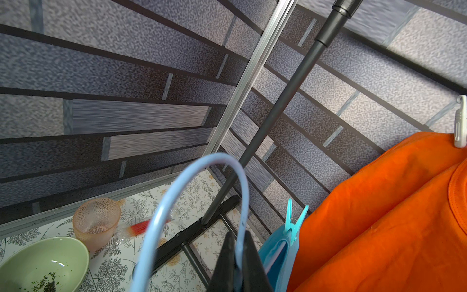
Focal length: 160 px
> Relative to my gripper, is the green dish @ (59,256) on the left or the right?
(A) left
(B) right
(A) left
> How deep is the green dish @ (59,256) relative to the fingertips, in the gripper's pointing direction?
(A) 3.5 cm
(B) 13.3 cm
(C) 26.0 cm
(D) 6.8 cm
(B) 13.3 cm
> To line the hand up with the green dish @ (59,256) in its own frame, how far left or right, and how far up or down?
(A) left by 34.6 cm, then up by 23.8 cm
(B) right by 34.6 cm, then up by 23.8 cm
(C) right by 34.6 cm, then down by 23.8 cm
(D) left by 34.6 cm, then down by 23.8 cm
(D) left by 34.6 cm, then down by 23.8 cm
